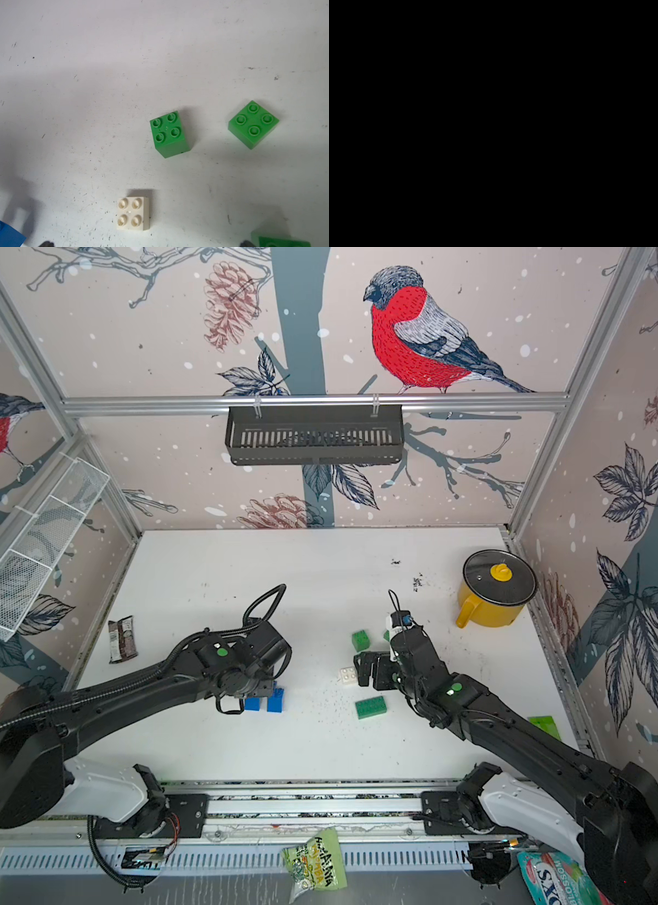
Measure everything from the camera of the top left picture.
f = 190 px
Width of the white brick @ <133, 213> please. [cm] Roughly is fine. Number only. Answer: 3
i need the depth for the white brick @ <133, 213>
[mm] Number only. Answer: 197
